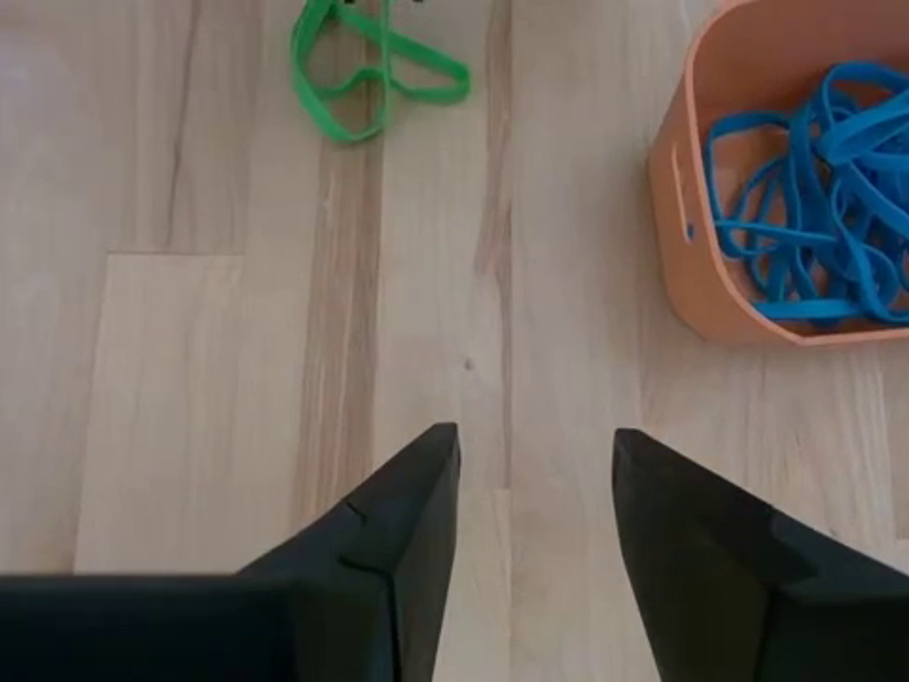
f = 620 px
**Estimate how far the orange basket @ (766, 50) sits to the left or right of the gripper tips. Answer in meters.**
0.080 m to the right

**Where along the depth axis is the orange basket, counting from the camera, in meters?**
about 0.197 m

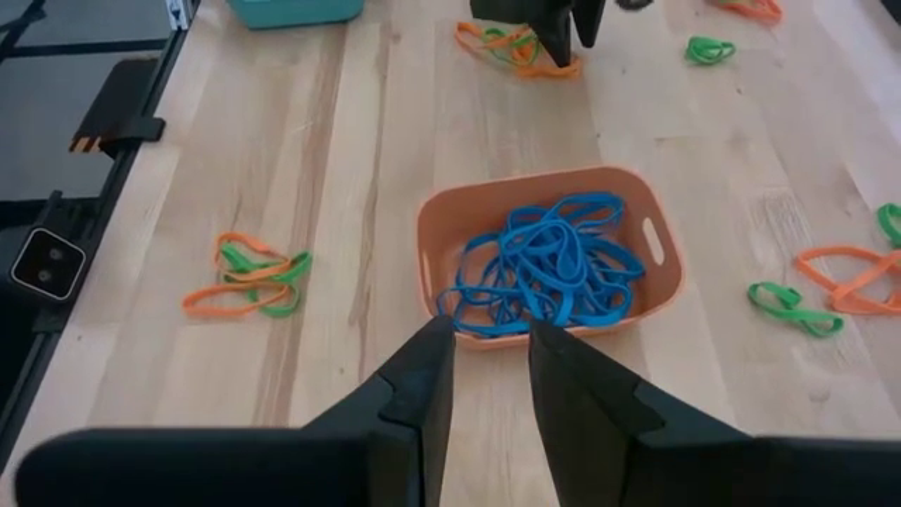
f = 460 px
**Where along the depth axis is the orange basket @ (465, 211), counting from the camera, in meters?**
about 0.319 m

